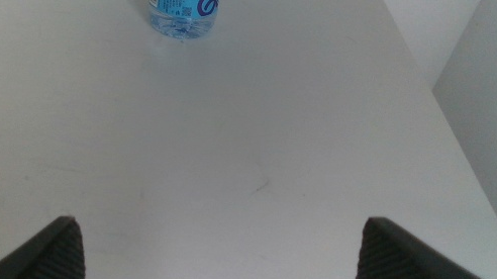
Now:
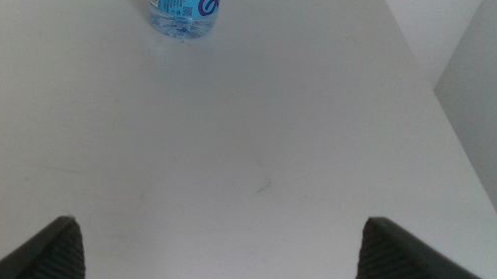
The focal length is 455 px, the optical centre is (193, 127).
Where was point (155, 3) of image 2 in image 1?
[154, 3]
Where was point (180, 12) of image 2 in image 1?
[179, 12]
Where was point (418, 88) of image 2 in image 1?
[417, 88]
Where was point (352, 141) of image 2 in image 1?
[350, 140]
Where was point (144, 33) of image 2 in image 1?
[144, 34]
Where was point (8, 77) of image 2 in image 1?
[8, 77]
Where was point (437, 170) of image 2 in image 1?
[436, 169]
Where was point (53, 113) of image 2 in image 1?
[52, 113]
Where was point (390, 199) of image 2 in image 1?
[389, 199]
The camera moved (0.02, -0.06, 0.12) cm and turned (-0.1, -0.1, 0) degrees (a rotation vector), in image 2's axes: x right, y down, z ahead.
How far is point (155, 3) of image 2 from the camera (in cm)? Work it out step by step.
Match in image 1: (154, 3)
Lens distortion: small
With the camera's turn undone = (154, 3) rotated by (0.1, 0.1, 0) degrees = (155, 2)
Parallax in y = 2 - 3 = -1 px, too small to triangulate
Depth ≈ 40.9 cm
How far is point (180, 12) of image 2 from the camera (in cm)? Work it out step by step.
Match in image 1: (179, 12)
Lens distortion: small
With the camera's turn undone = (179, 12) rotated by (0.1, 0.1, 0) degrees = (180, 11)
Parallax in y = 11 - 12 = -1 px, too small to triangulate
Depth ≈ 40.1 cm
